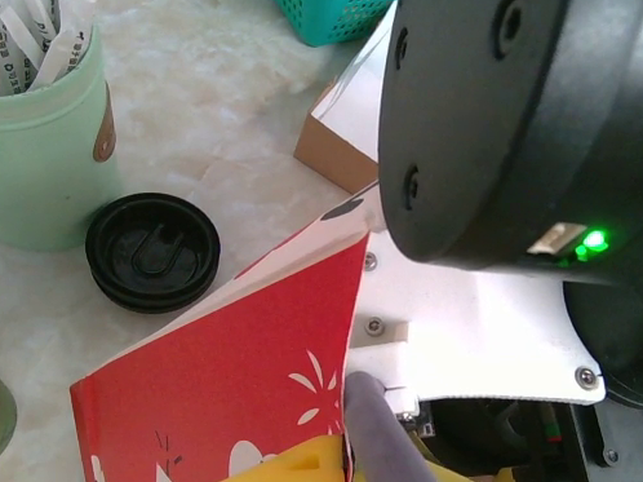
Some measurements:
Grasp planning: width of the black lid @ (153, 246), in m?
0.087 m
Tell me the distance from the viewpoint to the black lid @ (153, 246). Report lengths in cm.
37.5 cm
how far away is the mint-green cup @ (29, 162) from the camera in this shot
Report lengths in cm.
28.3 cm
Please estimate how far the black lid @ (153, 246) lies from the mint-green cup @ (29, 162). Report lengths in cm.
10.7 cm
